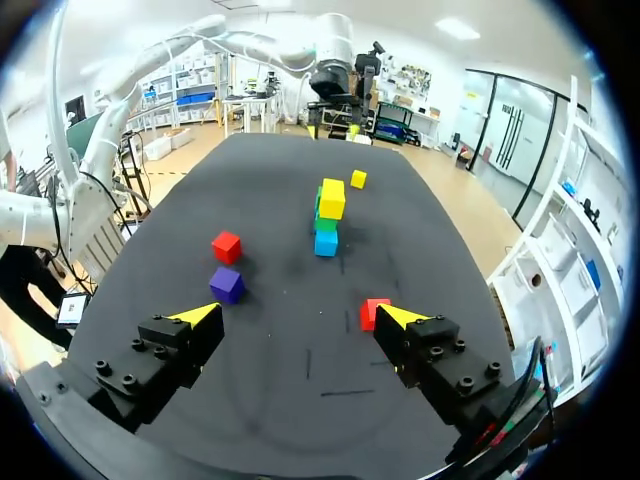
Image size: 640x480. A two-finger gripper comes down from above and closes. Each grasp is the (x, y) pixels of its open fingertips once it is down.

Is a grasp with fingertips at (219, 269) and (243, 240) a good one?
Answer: Yes

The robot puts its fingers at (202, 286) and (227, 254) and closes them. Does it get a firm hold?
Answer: No

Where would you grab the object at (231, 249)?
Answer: [[210, 244], [248, 260]]

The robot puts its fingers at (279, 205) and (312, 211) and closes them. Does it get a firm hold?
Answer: No

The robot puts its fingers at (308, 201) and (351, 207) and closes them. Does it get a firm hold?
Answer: Yes

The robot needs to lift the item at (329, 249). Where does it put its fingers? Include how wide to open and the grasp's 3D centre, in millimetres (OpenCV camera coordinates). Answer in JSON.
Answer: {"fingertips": [[311, 207], [347, 212]], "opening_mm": 52, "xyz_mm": [33, -32, 304]}

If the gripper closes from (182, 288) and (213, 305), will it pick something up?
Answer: No

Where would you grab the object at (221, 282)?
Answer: [[218, 311], [237, 269]]

